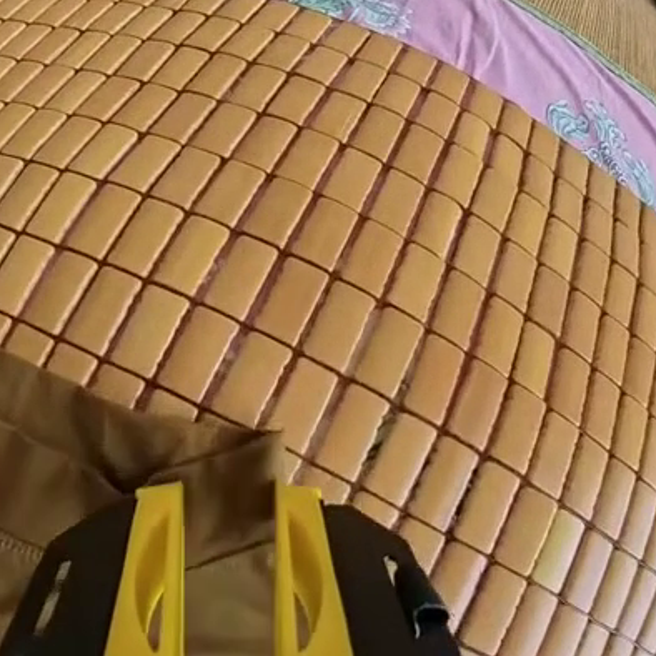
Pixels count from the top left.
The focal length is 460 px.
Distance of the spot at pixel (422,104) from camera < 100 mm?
no
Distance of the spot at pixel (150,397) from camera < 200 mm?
yes
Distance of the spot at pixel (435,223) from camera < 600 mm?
yes
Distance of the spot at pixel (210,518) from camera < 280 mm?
yes
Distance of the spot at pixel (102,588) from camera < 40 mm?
no
